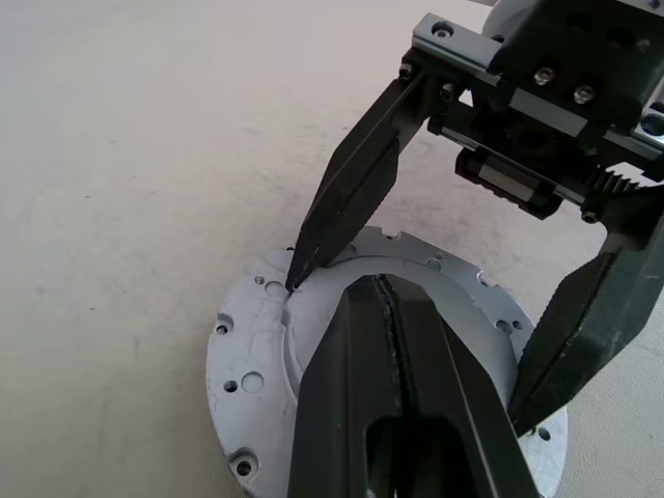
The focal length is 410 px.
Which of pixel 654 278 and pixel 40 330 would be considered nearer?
pixel 654 278

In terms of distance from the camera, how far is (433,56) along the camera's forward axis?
11.2 centimetres

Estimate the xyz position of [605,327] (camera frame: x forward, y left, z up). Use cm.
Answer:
(8.6, -5.8, -1.6)

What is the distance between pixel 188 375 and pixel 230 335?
4.8 centimetres

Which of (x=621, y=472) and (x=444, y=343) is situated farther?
(x=621, y=472)

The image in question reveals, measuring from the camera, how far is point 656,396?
0.510ft

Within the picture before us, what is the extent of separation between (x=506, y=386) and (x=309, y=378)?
5.9 cm

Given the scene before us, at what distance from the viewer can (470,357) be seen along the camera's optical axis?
0.070m

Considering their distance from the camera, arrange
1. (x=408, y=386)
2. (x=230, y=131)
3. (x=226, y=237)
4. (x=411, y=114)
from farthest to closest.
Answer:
(x=230, y=131) → (x=226, y=237) → (x=411, y=114) → (x=408, y=386)

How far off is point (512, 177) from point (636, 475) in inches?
4.31

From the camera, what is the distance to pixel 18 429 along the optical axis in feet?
0.405

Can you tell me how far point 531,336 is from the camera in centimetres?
10.7

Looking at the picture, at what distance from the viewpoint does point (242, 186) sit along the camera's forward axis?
0.685ft

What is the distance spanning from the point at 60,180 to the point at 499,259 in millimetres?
217

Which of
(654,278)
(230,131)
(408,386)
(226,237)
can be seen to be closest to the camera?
(408,386)

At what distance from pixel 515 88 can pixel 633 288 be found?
5.4cm

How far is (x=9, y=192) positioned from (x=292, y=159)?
0.448 ft

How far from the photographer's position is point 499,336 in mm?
110

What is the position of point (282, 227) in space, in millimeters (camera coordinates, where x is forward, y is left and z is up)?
(191, 23, 11)

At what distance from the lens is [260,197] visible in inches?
8.04

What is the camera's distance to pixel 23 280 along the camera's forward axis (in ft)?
0.515

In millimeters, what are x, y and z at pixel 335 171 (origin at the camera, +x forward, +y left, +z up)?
(116, -1, 23)

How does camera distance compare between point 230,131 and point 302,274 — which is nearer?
point 302,274
